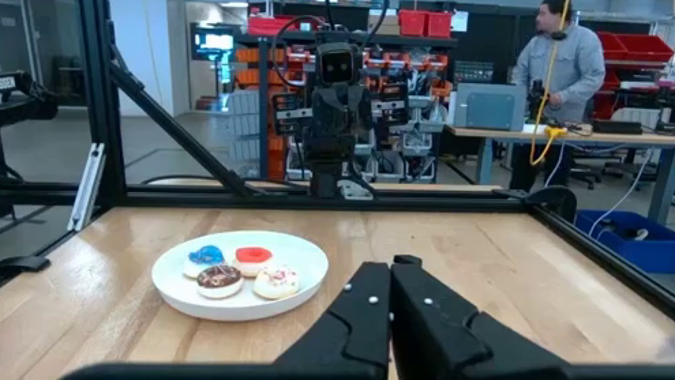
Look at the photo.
Looking at this photo, what's the depth of the spot at <368, 290> (mm)? Answer: Approximately 84 mm
distance camera the spot at <188, 358>
Measure in mm. Answer: Approximately 371 mm
Between the spot at <229, 206> and the spot at <265, 263>, what's closest to the camera? Answer: The spot at <265, 263>
